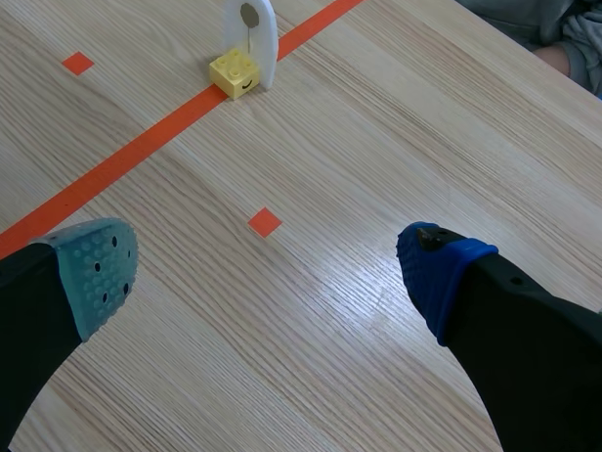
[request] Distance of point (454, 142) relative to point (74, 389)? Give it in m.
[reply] 0.375 m
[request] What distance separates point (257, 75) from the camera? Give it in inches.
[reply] 13.6 in
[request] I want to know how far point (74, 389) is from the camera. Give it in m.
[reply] 0.235 m
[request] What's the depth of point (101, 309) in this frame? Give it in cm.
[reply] 10.7 cm
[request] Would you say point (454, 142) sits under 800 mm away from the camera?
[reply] Yes
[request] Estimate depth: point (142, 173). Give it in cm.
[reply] 30.2 cm
